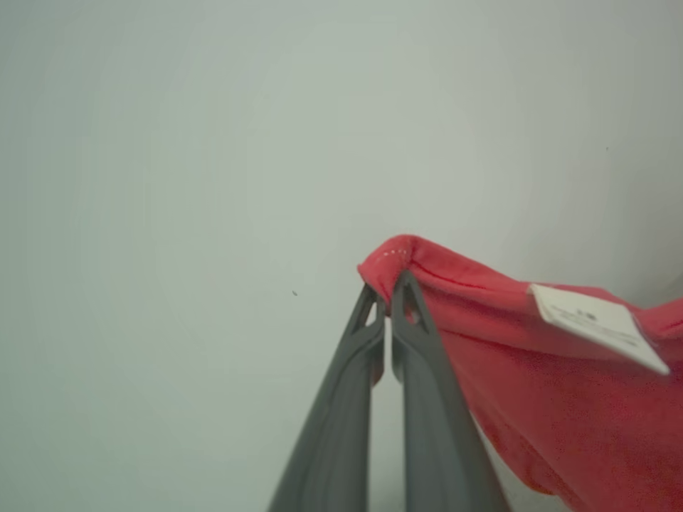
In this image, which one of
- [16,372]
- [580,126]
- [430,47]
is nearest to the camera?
[16,372]

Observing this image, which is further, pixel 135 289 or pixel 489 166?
pixel 489 166

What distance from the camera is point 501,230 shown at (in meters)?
0.538

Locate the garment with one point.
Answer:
(640,398)

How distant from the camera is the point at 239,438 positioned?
467mm

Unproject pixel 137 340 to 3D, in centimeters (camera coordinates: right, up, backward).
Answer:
(-24.1, -10.1, -43.0)

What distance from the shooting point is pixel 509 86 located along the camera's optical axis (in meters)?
0.526

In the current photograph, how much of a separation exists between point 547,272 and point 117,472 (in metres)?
0.703

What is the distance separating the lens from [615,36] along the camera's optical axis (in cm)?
59.9

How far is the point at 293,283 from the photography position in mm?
466

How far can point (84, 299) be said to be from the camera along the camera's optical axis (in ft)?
1.356

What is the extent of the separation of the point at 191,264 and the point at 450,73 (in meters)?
0.438

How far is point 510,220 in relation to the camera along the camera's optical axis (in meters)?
0.543

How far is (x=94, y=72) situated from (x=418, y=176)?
411 mm

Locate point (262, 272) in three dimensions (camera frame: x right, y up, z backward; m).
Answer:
(-0.099, -0.022, -0.456)

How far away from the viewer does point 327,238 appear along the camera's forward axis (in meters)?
0.471

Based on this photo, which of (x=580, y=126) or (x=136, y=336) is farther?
(x=580, y=126)

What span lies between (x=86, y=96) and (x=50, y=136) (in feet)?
0.202
